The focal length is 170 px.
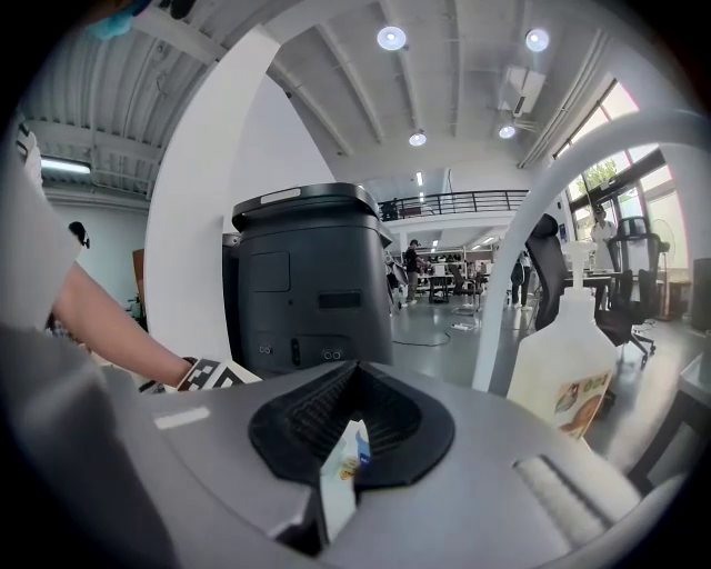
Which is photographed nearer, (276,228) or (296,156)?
(276,228)

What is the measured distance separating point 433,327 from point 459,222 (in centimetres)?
408.7

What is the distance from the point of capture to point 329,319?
1.513ft

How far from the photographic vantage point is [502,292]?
0.10 metres

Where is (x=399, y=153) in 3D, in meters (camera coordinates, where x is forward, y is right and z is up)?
(4.776, 1.328, 4.174)

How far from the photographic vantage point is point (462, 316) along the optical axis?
275.5 centimetres

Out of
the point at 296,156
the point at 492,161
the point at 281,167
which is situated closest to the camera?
the point at 281,167

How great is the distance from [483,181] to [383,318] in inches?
248.20

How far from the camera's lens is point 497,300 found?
0.10 metres

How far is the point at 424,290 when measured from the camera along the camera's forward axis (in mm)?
4606

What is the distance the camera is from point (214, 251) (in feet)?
1.45

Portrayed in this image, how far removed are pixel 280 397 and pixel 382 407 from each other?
0.178 ft

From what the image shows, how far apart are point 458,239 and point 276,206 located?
6.20 m

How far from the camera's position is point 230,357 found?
46.5cm

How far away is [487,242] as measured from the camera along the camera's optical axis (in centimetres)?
480.3

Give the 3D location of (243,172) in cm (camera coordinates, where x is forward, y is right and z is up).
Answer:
(125.5, -110.7, 101.1)

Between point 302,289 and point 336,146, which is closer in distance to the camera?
point 302,289

